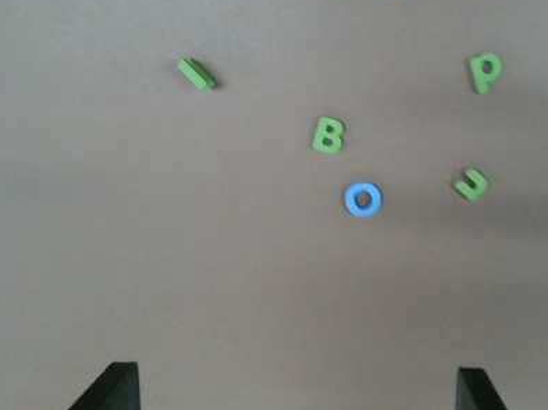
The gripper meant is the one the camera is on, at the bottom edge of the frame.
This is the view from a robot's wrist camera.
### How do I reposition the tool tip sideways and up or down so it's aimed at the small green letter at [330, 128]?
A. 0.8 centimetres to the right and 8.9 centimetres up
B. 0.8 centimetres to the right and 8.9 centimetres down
A. 0.8 centimetres to the right and 8.9 centimetres up

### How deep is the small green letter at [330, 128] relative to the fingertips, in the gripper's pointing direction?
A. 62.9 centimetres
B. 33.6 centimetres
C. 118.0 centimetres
B. 33.6 centimetres

